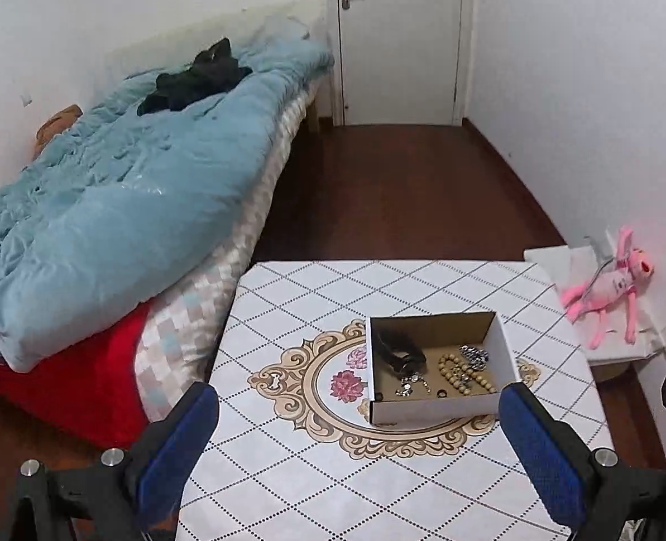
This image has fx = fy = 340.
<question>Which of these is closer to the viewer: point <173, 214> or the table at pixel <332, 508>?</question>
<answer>The table at pixel <332, 508>.</answer>
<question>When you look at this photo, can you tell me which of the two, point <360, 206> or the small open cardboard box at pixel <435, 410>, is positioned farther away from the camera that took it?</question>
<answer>Point <360, 206>, by depth.</answer>
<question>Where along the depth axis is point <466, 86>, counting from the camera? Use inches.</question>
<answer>About 79.2 in.</answer>
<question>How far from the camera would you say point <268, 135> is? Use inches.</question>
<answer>About 34.7 in from the camera.</answer>
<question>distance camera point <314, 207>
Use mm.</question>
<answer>Point <314, 207> sits about 1540 mm away.</answer>
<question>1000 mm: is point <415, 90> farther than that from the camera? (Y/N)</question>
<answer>Y</answer>
